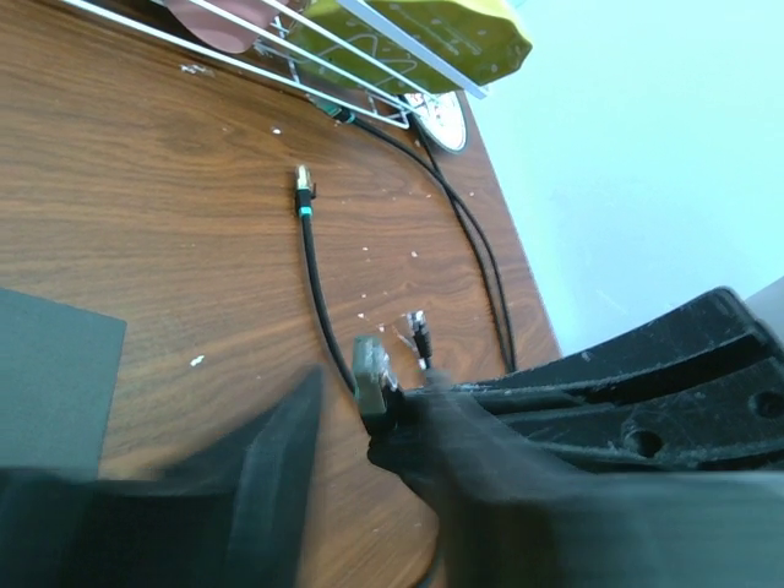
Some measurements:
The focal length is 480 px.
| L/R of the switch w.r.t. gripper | left |
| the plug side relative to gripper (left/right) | right |
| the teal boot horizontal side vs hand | left |
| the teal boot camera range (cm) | 36 |
